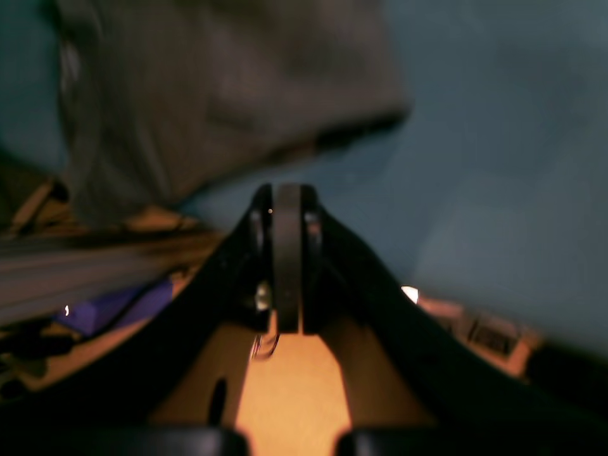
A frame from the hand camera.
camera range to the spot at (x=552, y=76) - 17cm.
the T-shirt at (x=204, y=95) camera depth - 22cm.
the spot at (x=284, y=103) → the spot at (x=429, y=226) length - 11cm.
